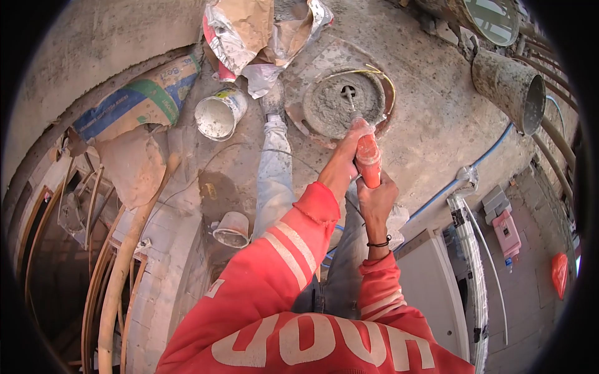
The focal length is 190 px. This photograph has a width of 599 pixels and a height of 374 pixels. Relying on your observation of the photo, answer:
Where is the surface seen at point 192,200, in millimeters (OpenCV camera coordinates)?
(-756, 75, 1270)

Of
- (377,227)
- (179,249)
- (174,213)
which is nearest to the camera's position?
(377,227)

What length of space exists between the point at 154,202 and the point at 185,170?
358 millimetres

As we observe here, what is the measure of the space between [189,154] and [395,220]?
4.577 feet

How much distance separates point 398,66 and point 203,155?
3.656 feet

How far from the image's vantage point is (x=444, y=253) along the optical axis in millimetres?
1279

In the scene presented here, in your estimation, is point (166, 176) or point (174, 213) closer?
point (166, 176)

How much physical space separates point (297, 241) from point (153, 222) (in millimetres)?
1550

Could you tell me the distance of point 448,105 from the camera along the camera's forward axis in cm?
66.3

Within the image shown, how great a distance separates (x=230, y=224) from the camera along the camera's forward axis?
1.316 metres

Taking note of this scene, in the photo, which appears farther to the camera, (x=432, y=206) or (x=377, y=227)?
(x=432, y=206)

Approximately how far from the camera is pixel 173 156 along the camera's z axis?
32.81 inches

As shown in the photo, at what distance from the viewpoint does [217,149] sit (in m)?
0.995

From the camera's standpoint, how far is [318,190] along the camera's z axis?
13.30 inches

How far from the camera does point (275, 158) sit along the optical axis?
689 millimetres

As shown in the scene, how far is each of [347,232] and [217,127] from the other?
26.55 inches

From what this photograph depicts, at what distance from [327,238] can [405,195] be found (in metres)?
1.084

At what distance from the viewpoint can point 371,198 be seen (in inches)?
14.00

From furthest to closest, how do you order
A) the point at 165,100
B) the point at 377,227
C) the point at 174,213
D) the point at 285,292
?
the point at 174,213 → the point at 165,100 → the point at 377,227 → the point at 285,292

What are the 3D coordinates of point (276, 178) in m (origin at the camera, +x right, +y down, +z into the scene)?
(-0.066, -0.042, 0.651)

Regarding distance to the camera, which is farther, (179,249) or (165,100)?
(179,249)

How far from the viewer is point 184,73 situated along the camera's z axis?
514 mm

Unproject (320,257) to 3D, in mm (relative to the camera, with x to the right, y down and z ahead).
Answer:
(45, 122, 332)
